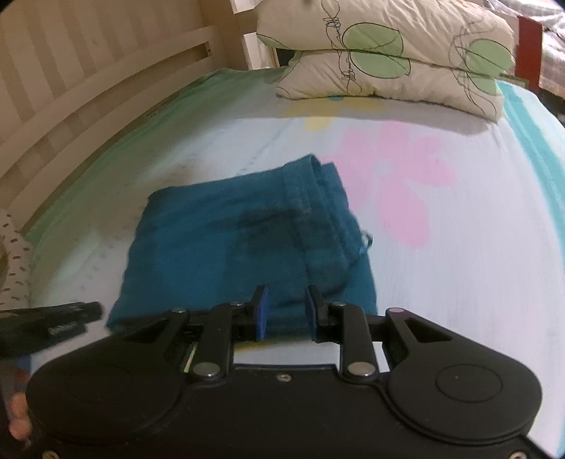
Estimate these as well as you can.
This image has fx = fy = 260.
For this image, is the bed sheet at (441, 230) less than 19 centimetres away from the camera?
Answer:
no
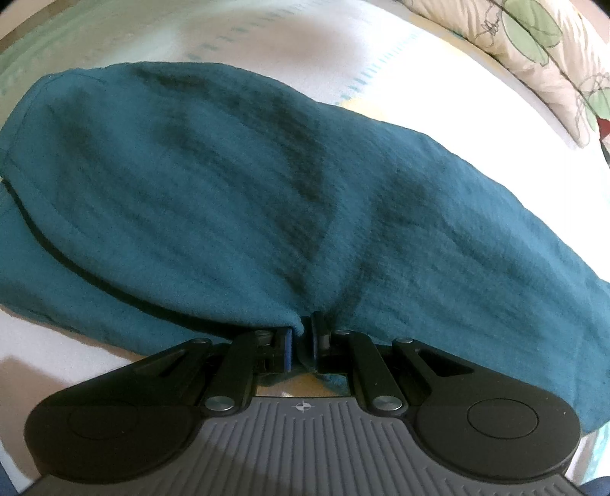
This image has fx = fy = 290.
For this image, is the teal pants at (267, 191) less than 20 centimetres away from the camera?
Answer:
yes
